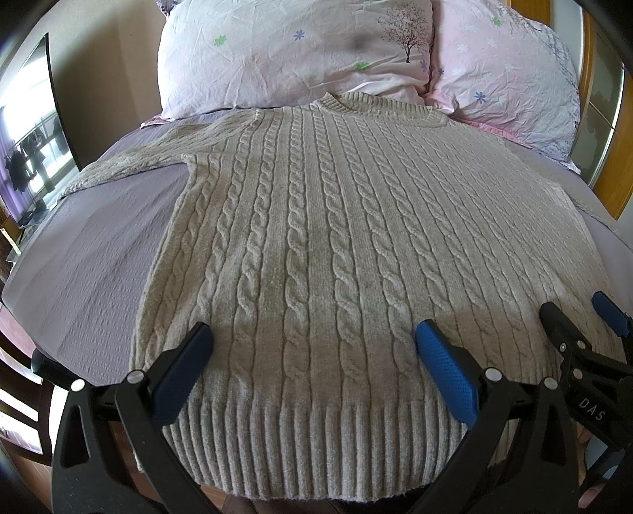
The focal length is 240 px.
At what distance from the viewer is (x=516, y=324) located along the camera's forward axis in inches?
4.41

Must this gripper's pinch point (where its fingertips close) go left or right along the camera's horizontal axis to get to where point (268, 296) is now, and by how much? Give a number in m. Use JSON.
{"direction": "left", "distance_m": 0.026}

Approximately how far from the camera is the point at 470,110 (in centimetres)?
34.4

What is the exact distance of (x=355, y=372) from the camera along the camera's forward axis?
4.13 inches

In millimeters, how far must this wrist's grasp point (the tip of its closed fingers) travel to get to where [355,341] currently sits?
25

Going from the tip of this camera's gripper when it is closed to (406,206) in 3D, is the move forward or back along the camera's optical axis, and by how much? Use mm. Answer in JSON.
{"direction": "forward", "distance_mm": 51}

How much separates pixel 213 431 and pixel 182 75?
0.521 meters

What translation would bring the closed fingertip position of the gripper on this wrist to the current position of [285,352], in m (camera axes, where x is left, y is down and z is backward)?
(0.015, 0.009, 0.019)

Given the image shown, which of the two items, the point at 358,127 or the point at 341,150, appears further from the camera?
the point at 358,127

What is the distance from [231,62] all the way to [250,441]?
1.571 feet

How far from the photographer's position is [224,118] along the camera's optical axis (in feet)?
1.018

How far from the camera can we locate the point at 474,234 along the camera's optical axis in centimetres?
16.2

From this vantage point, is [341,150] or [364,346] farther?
[341,150]

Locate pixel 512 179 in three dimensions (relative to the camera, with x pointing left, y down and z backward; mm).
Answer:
(-254, -106, -229)

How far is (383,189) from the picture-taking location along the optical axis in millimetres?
193

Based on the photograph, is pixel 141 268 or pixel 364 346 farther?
pixel 141 268

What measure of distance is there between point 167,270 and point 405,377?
0.149 meters

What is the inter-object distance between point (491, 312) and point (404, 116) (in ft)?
1.138

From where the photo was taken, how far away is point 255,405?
0.094 m

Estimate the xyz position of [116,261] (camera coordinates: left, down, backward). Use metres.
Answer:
(0.164, 0.001, -0.151)

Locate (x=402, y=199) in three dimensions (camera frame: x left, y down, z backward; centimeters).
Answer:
(-6.9, -4.9, -18.5)

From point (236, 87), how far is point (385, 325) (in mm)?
429

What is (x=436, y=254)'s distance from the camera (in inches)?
5.89

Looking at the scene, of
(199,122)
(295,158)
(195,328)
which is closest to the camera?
(195,328)

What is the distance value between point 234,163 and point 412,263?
192mm

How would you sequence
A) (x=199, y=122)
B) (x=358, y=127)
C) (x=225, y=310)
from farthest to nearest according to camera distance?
(x=199, y=122) → (x=358, y=127) → (x=225, y=310)

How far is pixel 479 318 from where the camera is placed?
11.8 centimetres
